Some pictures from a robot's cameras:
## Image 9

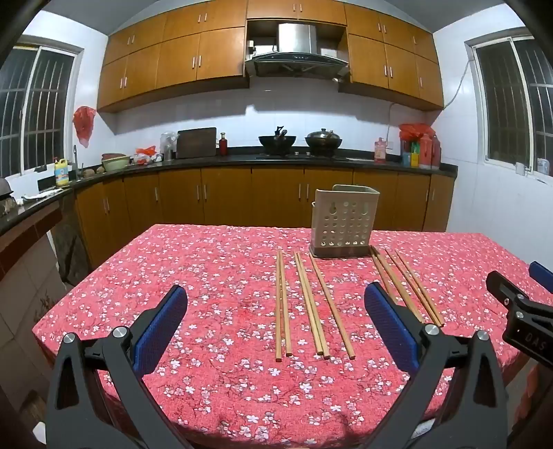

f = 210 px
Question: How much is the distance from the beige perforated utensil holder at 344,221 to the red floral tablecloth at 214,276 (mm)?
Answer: Taking depth into account, the beige perforated utensil holder at 344,221 and the red floral tablecloth at 214,276 are 272 mm apart.

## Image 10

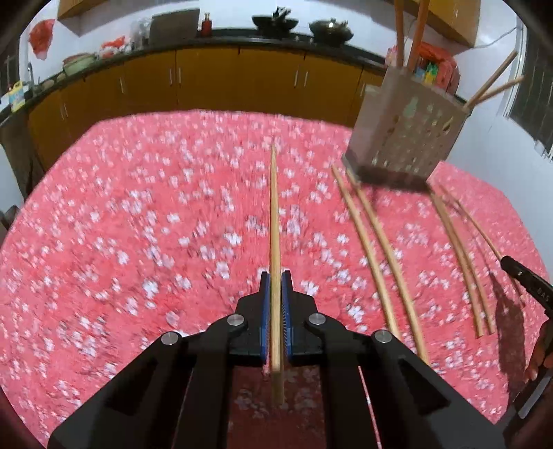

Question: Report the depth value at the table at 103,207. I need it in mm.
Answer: The camera is separated from the table at 103,207 by 161 mm.

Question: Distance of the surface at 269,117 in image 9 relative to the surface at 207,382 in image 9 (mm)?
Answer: A string stretched from the surface at 207,382 in image 9 to the surface at 269,117 in image 9 would measure 2086 mm.

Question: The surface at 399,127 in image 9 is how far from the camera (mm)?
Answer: Along the camera's viewing axis, the surface at 399,127 in image 9 is 1891 mm out.

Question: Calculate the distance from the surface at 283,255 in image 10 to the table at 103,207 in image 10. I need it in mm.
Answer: The direct distance between the surface at 283,255 in image 10 and the table at 103,207 in image 10 works out to 182 mm.

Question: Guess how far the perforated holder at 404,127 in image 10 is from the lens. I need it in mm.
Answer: From where the picture was taken, the perforated holder at 404,127 in image 10 is about 182 mm away.

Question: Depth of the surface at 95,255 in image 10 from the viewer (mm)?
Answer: The surface at 95,255 in image 10 is at a depth of 129 mm.

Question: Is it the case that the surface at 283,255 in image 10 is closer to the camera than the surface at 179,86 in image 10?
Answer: Yes

